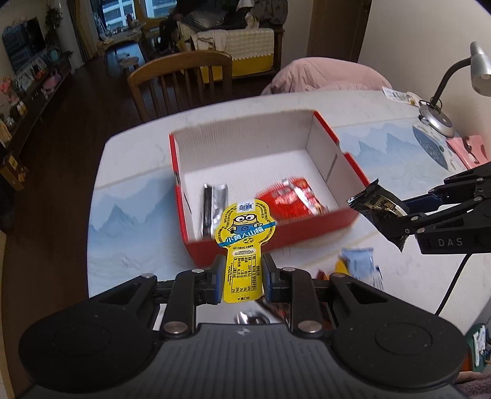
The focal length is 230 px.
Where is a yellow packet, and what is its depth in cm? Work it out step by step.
Pixel: (244, 245)
Edge pixels: (241, 202), (254, 300)
Size in pixels = sqrt((254 - 241)^2 + (300 - 202)^2) = 99 px
Actual size: about 6.7 cm
Depth = focal length * actual size / size in pixels = 230 * 6.7 / 99 = 15.6 cm
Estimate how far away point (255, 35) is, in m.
1.595
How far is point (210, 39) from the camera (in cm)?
149.7
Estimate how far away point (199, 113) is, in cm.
58.3
